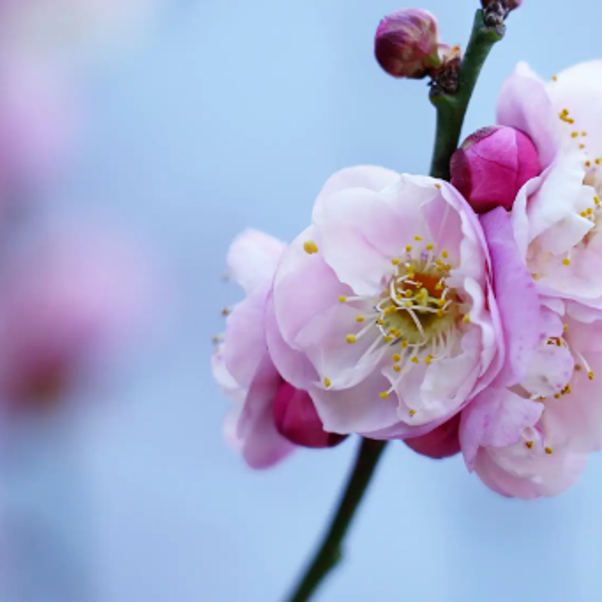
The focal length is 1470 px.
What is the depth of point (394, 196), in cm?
13.3
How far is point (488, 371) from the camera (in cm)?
12.9
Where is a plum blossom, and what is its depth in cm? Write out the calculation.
Pixel: (387, 304)
Opposite edges: (387, 170), (387, 435)
Apparent size = 435 - 170 = 265 px
Real size ≈ 2.4 cm
Depth = focal length * real size / apparent size = 1470 * 2.4 / 265 = 13.3 cm
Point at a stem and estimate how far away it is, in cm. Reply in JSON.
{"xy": [306, 585], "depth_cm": 13.9}
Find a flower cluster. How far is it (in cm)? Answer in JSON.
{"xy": [479, 285], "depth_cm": 13.0}
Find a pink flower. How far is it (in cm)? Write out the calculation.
Pixel: (562, 383)
Opposite edges: (512, 496), (594, 309)
Apparent size = sqrt((594 - 512)^2 + (496 - 309)^2) = 204 px
Real size ≈ 1.9 cm
Depth = focal length * real size / apparent size = 1470 * 1.9 / 204 = 13.7 cm
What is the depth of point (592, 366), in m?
0.14
